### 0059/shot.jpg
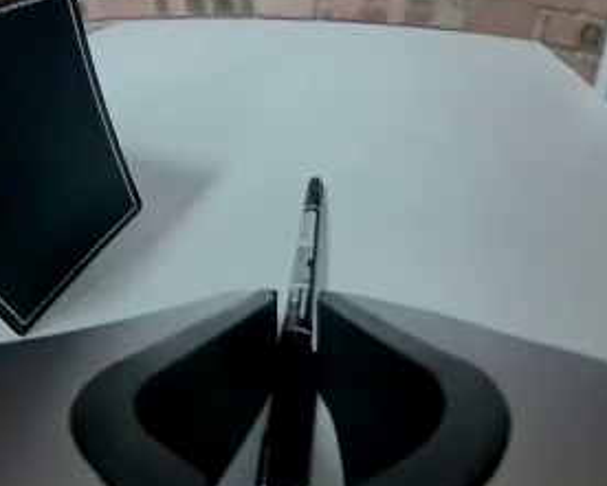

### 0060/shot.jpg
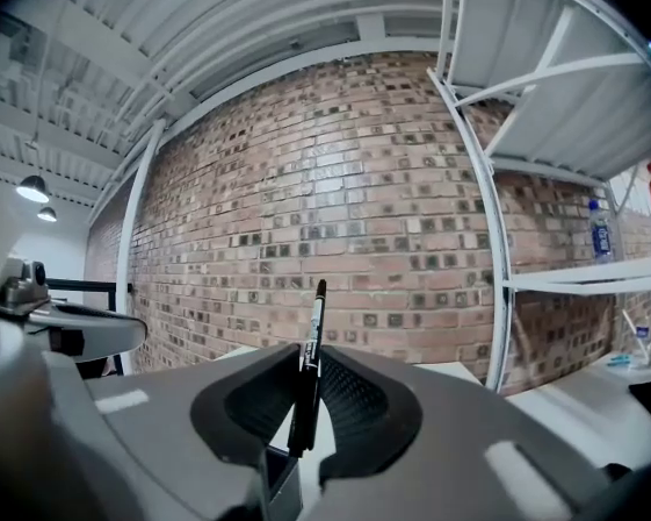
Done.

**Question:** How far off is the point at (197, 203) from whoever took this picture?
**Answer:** 0.815 m, roughly.

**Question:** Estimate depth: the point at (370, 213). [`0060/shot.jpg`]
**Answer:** Depth: 0.580 m.

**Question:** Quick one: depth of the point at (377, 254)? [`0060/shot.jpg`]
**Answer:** That's 0.559 m.

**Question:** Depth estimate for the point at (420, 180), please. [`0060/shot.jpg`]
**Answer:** The camera is 0.550 m from the point at (420, 180).

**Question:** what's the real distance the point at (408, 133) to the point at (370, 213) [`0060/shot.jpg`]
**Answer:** Just about 0.393 m.

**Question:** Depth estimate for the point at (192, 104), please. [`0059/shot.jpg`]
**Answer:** The depth is 0.279 m.

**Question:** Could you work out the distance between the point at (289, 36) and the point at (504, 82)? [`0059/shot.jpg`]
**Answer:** Straight line: 0.294 m.

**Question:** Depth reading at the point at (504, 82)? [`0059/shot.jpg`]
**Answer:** It's about 0.293 m away.

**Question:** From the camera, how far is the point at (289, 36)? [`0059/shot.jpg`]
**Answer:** Roughly 0.403 m from the viewpoint.

